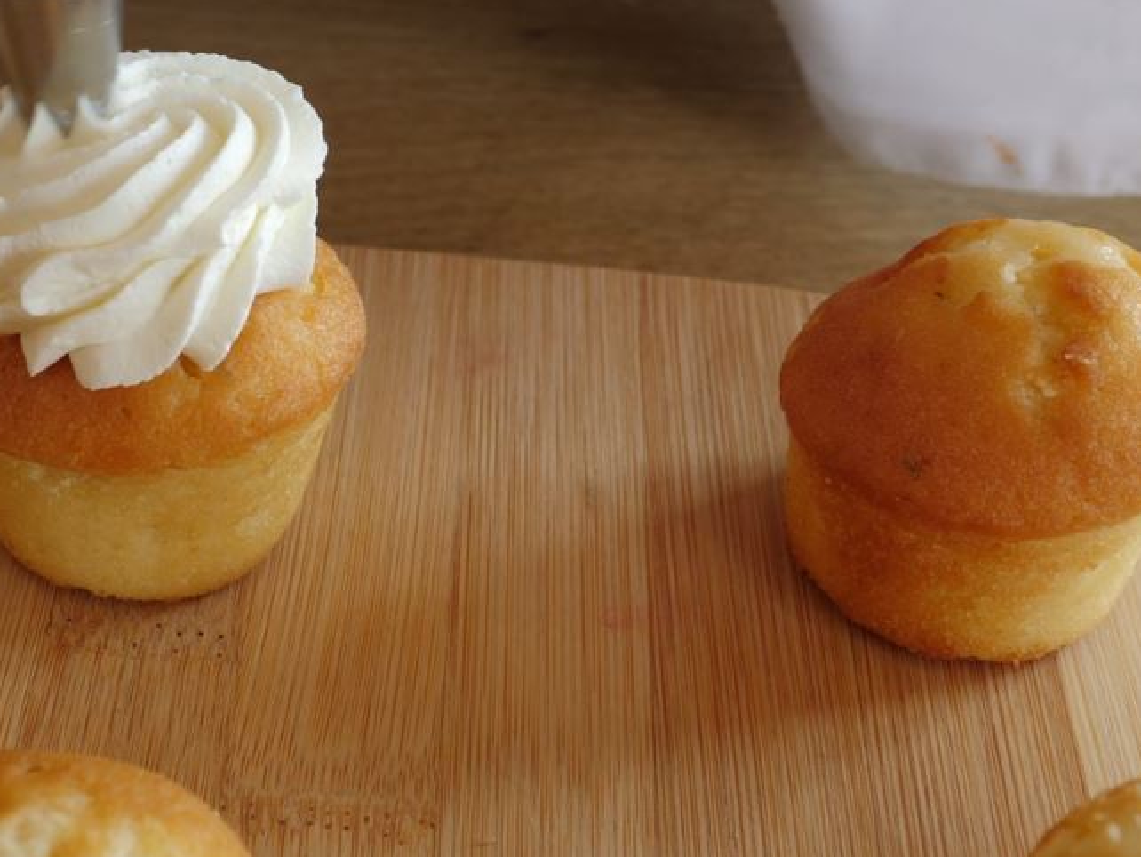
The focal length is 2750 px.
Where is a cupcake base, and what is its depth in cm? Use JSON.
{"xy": [955, 575], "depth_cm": 37.6}
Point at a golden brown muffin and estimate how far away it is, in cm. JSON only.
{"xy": [994, 436], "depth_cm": 37.0}
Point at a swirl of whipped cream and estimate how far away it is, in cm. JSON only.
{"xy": [143, 217], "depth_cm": 37.7}
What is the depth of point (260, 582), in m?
0.400
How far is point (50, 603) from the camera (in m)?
0.396
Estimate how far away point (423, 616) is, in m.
0.393
